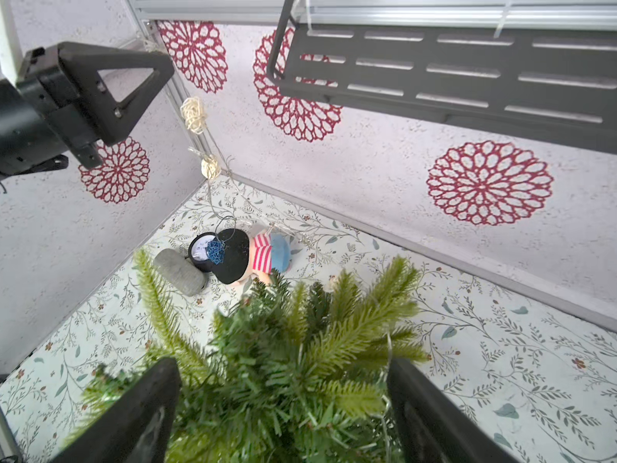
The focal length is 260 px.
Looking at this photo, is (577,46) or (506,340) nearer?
(577,46)

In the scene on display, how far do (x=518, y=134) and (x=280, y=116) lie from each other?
17.06 inches

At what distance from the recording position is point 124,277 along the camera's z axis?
63.0 cm

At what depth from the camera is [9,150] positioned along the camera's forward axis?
0.546ft

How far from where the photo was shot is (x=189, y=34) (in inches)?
21.44

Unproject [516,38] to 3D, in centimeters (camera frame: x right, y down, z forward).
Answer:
(22.0, -19.2, 29.4)

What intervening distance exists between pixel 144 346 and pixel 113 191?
1.263ft

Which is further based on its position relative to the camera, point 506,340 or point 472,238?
point 472,238

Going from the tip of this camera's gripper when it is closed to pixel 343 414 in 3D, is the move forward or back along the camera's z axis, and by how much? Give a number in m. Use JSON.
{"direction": "forward", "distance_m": 0.085}

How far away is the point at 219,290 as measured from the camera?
1.926 feet

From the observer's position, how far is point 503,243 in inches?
21.14

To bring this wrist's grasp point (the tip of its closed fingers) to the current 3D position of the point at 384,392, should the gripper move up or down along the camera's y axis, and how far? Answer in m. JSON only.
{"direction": "down", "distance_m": 0.049}

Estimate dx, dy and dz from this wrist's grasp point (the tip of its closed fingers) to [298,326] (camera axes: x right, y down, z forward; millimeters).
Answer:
(0, 16, 96)

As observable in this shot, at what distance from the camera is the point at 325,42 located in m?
0.377

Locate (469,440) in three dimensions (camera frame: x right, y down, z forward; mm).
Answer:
(37, 46, 65)

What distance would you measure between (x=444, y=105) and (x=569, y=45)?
112 mm

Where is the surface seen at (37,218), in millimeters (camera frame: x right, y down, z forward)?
(-603, -26, 517)

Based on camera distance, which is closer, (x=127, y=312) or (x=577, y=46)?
(x=577, y=46)

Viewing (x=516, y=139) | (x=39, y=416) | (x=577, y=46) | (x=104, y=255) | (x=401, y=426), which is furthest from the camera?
(x=104, y=255)

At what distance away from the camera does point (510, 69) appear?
0.296 meters

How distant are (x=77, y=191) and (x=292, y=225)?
1.728ft

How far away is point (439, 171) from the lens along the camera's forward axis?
498 millimetres

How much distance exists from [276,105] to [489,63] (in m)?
0.389

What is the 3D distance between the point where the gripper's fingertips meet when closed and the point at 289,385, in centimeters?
9.7

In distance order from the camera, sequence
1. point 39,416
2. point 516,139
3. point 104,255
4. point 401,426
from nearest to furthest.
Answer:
point 401,426 → point 516,139 → point 39,416 → point 104,255

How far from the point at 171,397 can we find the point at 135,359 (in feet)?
1.845

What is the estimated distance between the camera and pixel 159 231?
2.329ft
